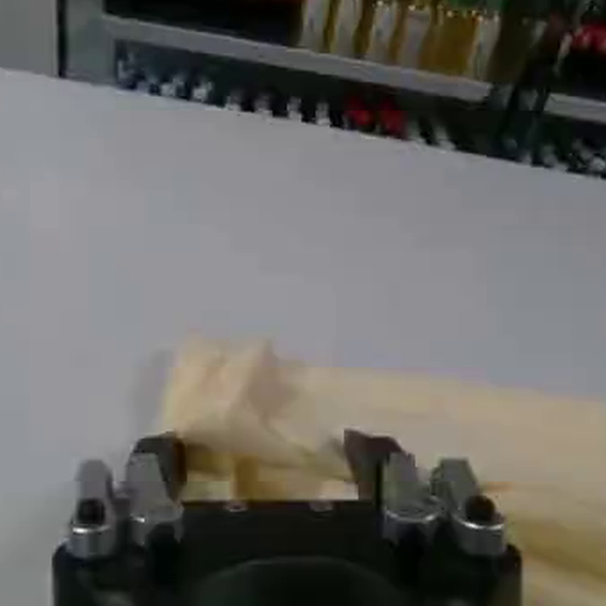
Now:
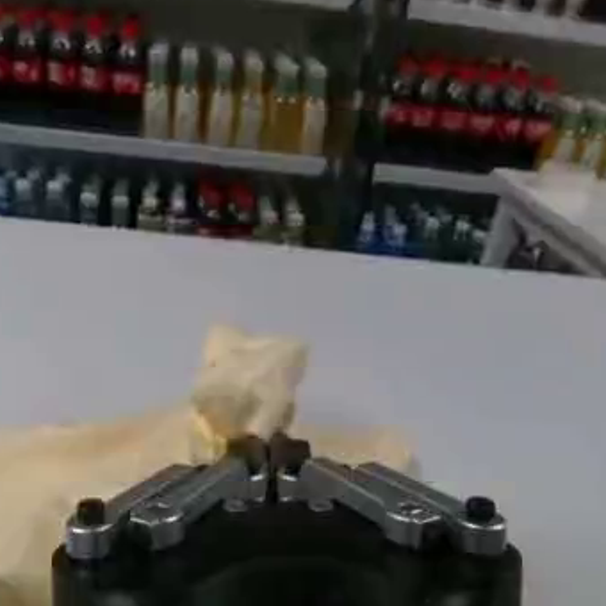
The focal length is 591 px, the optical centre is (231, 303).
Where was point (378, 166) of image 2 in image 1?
[552, 96]
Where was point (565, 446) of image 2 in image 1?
out of view
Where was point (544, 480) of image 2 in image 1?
out of view
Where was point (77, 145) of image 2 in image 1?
[227, 51]
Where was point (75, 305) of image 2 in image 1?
[312, 194]
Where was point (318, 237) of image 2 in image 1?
hidden
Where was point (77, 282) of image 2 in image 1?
[304, 173]
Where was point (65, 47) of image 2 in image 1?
out of view
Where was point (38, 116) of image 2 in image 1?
[191, 17]
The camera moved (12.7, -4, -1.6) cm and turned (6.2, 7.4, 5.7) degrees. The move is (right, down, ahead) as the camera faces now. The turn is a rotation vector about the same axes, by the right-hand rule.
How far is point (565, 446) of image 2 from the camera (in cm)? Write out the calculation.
Match in image 1: out of view, so can't triangulate
Depth by eye ≈ 40.7 cm
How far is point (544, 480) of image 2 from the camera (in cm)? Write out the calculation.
Match in image 1: out of view, so can't triangulate
Depth by eye ≈ 37.3 cm
